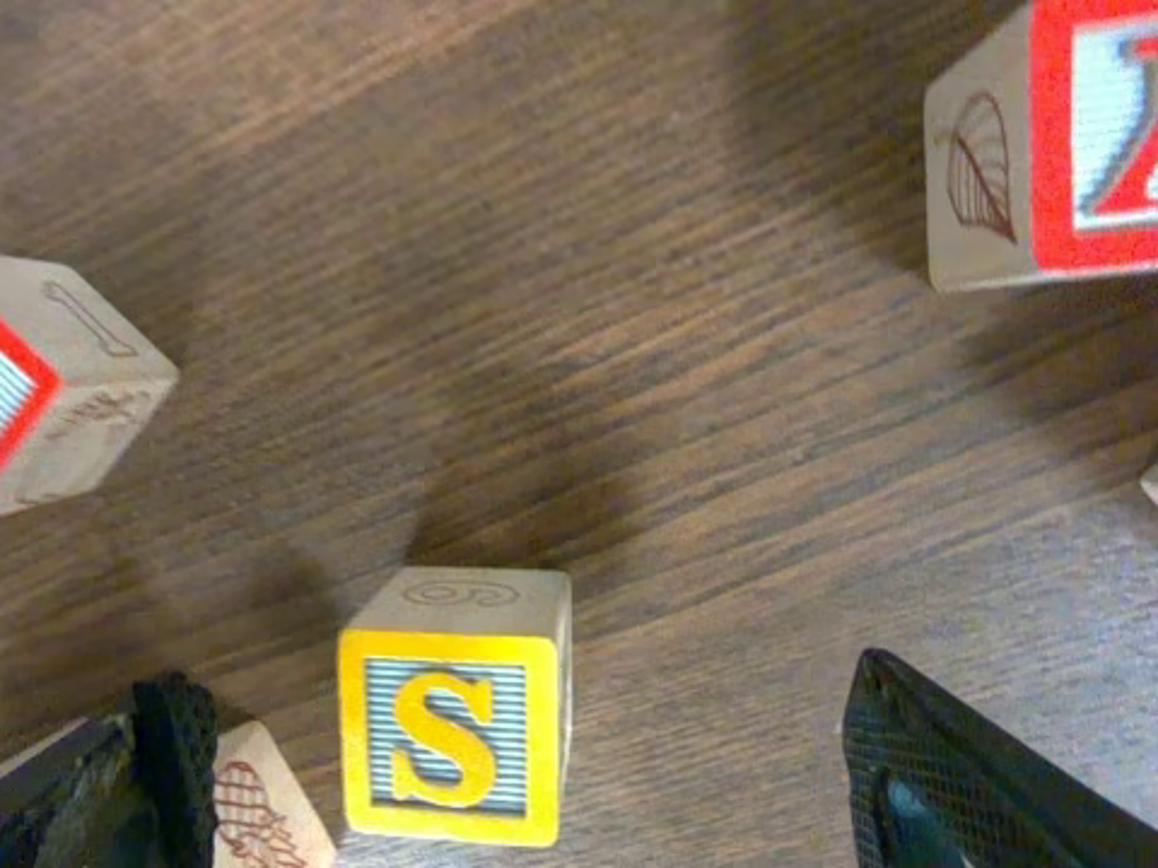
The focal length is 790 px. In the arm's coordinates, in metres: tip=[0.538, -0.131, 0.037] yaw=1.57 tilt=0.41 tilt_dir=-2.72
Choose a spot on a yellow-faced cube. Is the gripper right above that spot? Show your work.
Yellow-faced cube: at (457, 642)
Spot straight below the gripper: (504, 689)
Gap right in the image ~ -0.006 m
Gap up in the image ~ 0.006 m
Image right, in the arm's axes = (cos(yaw), sin(yaw)) = (cos(1.57), sin(1.57)) = (0.001, 1.000)
Image up, in the arm's axes = (-sin(yaw), cos(yaw)) = (-1.000, 0.001)
Move = gap right * image right + gap up * image up = -0.006 * (0.001, 1.000) + 0.006 * (-1.000, 0.001) = (-0.006, -0.006) m
Target = tip + move = (0.538, -0.131) + (-0.006, -0.006) = (0.532, -0.137) m
Length of the move = sqrt((-0.006)**2 + (-0.006)**2) = 0.008 m
Lined up (within 0.02 m)? 0.008 < 0.02, so yes
